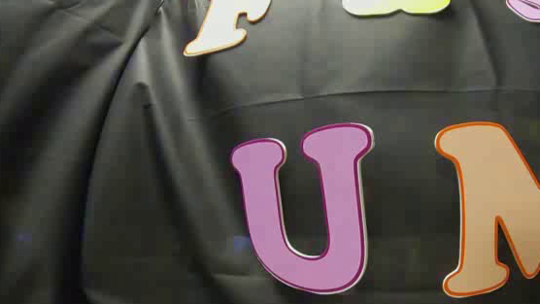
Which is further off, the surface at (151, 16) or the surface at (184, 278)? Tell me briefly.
My answer is the surface at (151, 16).
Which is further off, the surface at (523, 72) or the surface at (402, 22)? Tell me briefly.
My answer is the surface at (402, 22).
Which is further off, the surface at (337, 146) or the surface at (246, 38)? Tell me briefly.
My answer is the surface at (246, 38).
